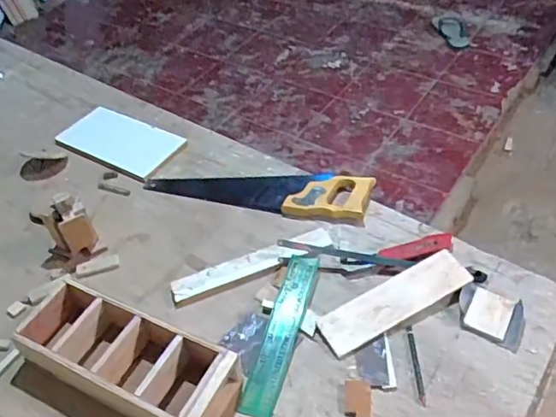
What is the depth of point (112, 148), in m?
1.068
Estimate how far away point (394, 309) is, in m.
0.757
